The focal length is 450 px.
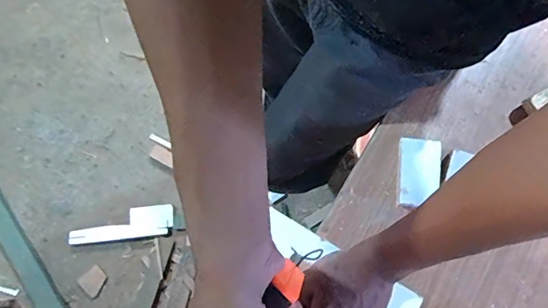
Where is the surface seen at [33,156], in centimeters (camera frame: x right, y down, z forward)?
(-66.9, 0.8, 124.0)

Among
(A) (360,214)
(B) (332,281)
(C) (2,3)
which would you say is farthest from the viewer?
(C) (2,3)

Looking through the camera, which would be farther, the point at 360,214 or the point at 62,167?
the point at 62,167

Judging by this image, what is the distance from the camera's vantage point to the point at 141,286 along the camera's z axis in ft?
3.903

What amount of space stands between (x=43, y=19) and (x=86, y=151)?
0.441 m

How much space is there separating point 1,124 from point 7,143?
0.060 m

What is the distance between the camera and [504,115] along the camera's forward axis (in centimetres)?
55.8

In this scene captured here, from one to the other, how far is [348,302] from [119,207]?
0.943m

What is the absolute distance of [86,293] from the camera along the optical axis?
1.172m

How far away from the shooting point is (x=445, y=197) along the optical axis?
1.170 feet

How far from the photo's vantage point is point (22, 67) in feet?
4.304

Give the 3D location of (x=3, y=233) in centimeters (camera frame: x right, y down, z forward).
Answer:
(-71.2, 20.8, 117.6)

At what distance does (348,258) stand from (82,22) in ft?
4.068

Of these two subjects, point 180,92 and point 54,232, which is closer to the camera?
point 180,92

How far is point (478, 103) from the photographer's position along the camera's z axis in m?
0.563

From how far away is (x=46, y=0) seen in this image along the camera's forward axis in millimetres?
1373

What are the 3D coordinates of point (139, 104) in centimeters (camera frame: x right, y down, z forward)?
(-39.8, -14.5, 131.6)

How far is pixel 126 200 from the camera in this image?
1249 millimetres

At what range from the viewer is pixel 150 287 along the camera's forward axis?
1.190 meters

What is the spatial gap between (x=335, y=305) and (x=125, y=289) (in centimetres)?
90.0

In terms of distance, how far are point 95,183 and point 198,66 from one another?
110.9 cm

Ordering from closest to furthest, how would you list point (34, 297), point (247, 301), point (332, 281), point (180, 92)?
point (180, 92) → point (247, 301) → point (332, 281) → point (34, 297)

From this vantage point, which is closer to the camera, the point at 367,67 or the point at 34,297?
the point at 367,67
